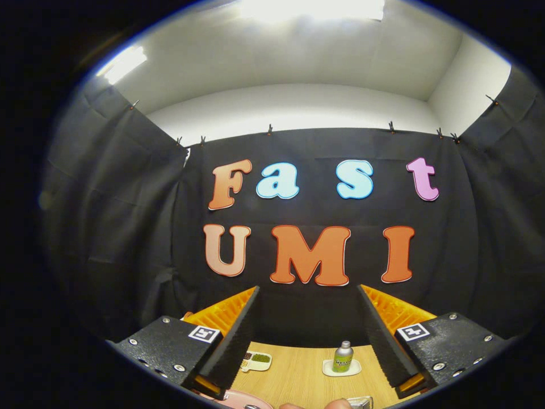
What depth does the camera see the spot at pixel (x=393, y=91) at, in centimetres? 145.3 cm
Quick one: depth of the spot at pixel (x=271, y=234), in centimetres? 86.1 cm
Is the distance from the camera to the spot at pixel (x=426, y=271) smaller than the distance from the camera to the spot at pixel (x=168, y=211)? yes
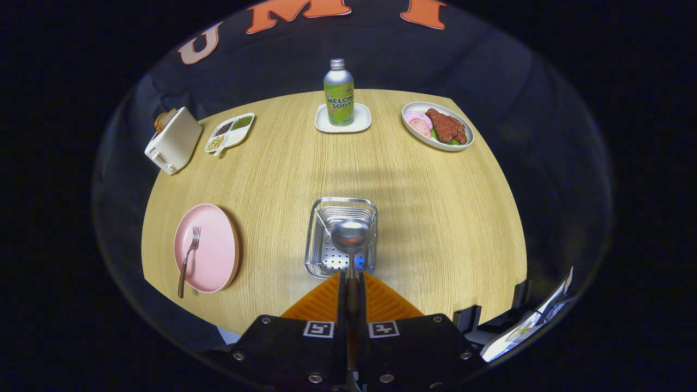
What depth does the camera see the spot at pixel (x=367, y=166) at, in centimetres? 34.3 cm
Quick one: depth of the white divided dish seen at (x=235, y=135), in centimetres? 38.2 cm
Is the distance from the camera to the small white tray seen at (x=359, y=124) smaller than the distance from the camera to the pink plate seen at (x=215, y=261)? no
